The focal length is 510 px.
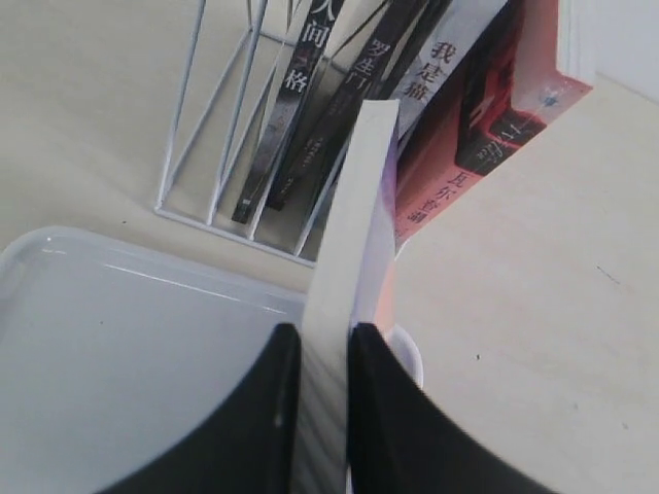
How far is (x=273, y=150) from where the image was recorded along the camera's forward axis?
0.27 m

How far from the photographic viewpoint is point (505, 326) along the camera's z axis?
370 mm

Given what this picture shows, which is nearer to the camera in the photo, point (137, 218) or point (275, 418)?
point (275, 418)

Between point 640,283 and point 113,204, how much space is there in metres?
0.41

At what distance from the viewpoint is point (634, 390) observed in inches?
14.74

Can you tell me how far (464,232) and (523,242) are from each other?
51mm

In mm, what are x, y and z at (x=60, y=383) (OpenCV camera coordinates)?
(-143, 84, 274)

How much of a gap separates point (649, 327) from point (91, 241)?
16.29 inches

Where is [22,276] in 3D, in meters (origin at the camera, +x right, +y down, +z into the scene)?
(-0.176, 0.029, 0.296)

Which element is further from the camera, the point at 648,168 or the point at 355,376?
the point at 648,168

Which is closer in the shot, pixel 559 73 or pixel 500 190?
pixel 559 73

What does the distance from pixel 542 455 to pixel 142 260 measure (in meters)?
0.28

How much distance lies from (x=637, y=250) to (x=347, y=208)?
402mm

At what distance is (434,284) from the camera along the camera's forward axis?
370mm

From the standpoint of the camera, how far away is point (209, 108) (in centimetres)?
38.4

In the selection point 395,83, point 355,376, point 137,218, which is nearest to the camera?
point 355,376

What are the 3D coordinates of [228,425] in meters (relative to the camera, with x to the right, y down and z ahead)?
(-0.015, 0.029, 0.075)

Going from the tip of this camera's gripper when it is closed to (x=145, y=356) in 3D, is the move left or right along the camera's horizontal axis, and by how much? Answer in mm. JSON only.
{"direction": "left", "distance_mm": 103}

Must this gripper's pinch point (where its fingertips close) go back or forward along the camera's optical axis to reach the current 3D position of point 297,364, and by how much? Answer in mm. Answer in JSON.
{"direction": "back", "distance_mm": 23}

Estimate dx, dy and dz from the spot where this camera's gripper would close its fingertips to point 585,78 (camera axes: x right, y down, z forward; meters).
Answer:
(0.090, -0.083, 0.057)

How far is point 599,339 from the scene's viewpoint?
0.39m

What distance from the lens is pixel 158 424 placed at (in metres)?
0.28

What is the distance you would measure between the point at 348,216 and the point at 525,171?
35.9cm

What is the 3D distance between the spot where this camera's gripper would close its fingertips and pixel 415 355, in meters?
0.23

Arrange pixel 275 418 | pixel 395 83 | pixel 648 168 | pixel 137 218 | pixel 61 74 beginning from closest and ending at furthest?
pixel 275 418 → pixel 395 83 → pixel 137 218 → pixel 61 74 → pixel 648 168

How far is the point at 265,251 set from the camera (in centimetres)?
34.3

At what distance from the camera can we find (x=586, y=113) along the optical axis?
501mm
